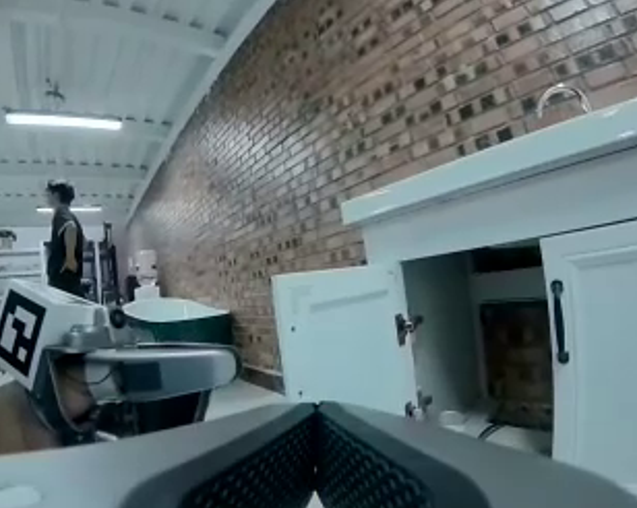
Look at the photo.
Measured from the camera, the spot at pixel (x=338, y=215) sits behind the spot at pixel (x=94, y=312) by 1.2 metres.
Of the spot at pixel (x=77, y=27) and the spot at pixel (x=489, y=298), the lower depth value goes to the spot at pixel (x=489, y=298).
Of the spot at pixel (x=238, y=193) and the spot at pixel (x=408, y=213), the one sitting further away is the spot at pixel (x=238, y=193).
The Euclidean distance from the spot at pixel (x=94, y=312) to the spot at pixel (x=203, y=195) measures 2.5 metres.
The distance from the camera to the spot at pixel (x=203, y=195) is 2.6 metres.
The segment joining the spot at pixel (x=77, y=27) and the spot at pixel (x=238, y=193) has a length of 1.9 metres.
